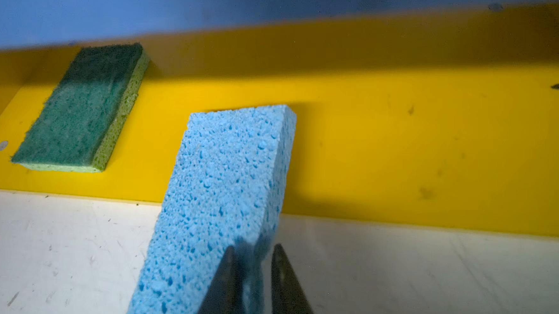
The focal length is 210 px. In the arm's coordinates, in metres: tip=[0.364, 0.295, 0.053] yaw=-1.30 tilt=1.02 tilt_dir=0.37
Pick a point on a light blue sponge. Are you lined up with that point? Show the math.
Light blue sponge: pixel (222, 204)
Going straight down, the gripper lands at: (251, 255)
Gap right in the picture ≈ -0.013 m
Gap up in the picture ≈ 0.020 m
Picture right, in the arm's axes = (cos(yaw), sin(yaw)) = (cos(-1.30), sin(-1.30)) = (0.267, -0.964)
Picture up, in the arm's axes = (-sin(yaw), cos(yaw)) = (0.964, 0.267)
Move = gap right × picture right + gap up × picture up = -0.013 × (0.267, -0.964) + 0.020 × (0.964, 0.267) = (0.016, 0.018) m
Target = tip + move = (0.364, 0.295) + (0.016, 0.018) = (0.380, 0.313) m
Length of the move = √(0.016² + 0.018²) = 0.024 m
Lined up (within 0.02 m)? 0.024 ≥ 0.02, so no
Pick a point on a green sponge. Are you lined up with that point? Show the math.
Green sponge: pixel (72, 135)
Going straight down, the gripper lands at: (251, 255)
Gap right in the picture ≈ -0.140 m
Gap up in the picture ≈ 0.078 m
Picture right, in the arm's axes = (cos(yaw), sin(yaw)) = (cos(-1.30), sin(-1.30)) = (0.267, -0.964)
Picture up, in the arm's axes = (-sin(yaw), cos(yaw)) = (0.964, 0.267)
Move = gap right × picture right + gap up × picture up = -0.140 × (0.267, -0.964) + 0.078 × (0.964, 0.267) = (0.038, 0.156) m
Target = tip + move = (0.364, 0.295) + (0.038, 0.156) = (0.402, 0.451) m
Length of the move = √(0.038² + 0.156²) = 0.161 m
Lined up (within 0.02 m)? 0.161 ≥ 0.02, so no
